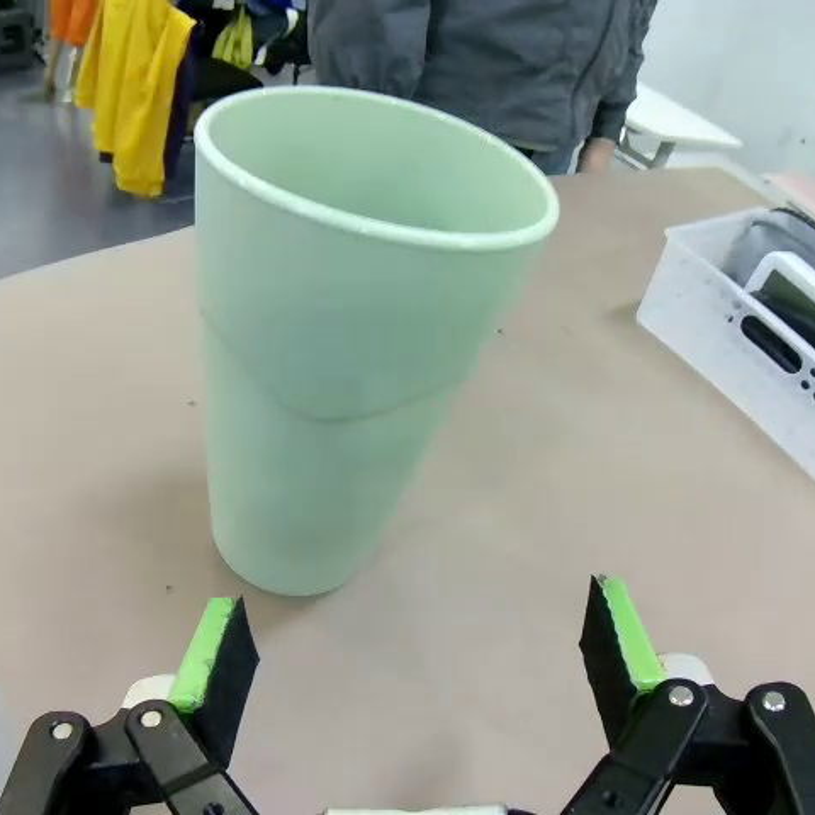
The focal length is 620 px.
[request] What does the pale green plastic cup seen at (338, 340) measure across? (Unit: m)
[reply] 0.071 meters.
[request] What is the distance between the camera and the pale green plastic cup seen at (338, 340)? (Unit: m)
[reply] 0.127 meters.
